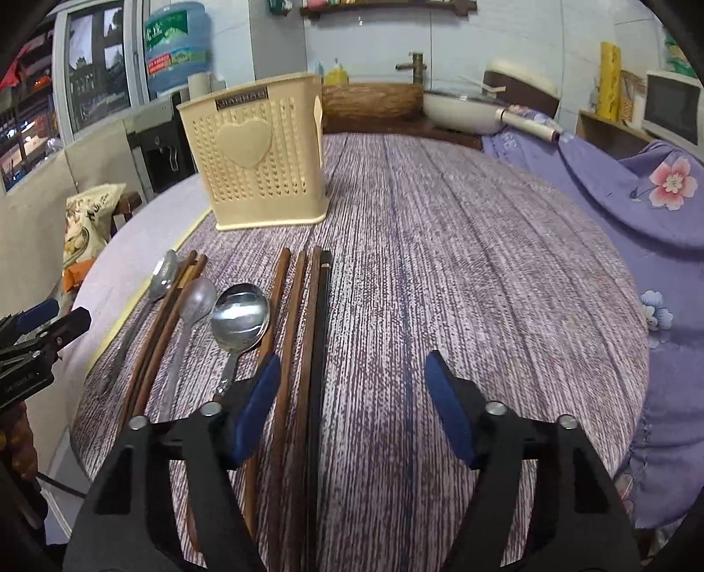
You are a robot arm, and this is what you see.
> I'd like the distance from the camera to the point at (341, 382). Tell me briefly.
Roughly 14.7 cm from the viewpoint.
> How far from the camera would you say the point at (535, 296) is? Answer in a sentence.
The point at (535, 296) sits about 18.4 cm away.
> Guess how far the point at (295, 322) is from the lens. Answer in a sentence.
The point at (295, 322) sits about 18.0 cm away.
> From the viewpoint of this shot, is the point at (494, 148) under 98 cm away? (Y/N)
Y
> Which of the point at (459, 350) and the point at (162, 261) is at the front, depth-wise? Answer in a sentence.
The closer one is the point at (459, 350).
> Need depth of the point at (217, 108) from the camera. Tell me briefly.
Somewhere near 19.1 cm.
